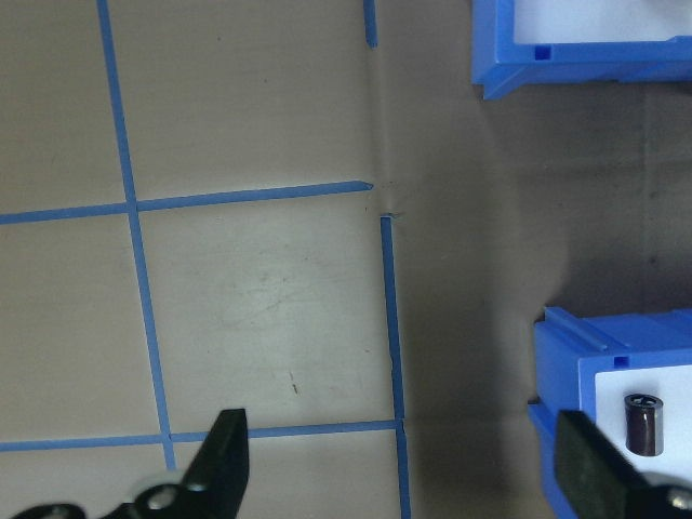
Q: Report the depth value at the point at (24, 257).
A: It's 48.8 cm away.
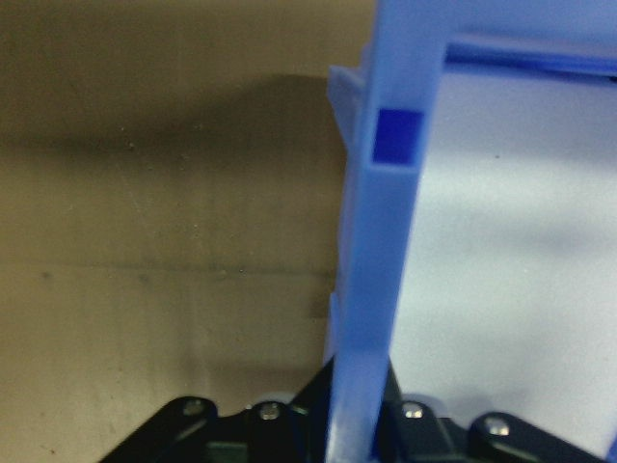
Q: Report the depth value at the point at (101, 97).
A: It's 23.5 cm away.
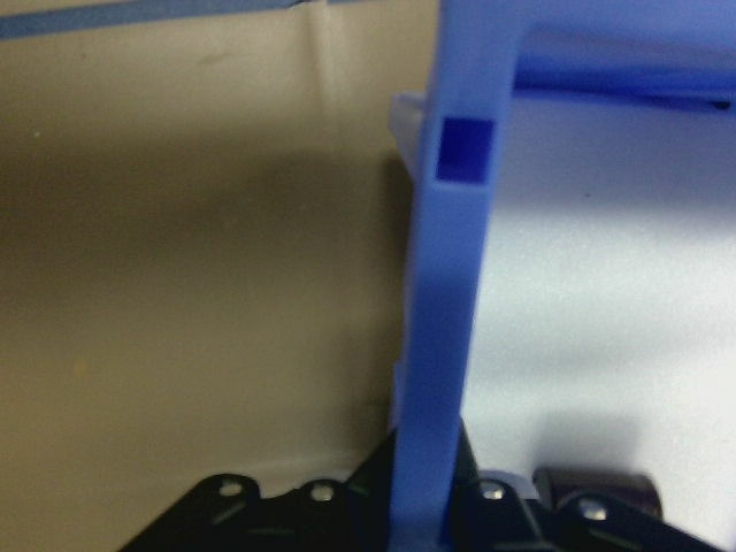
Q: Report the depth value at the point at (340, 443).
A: It's 30.0 cm away.
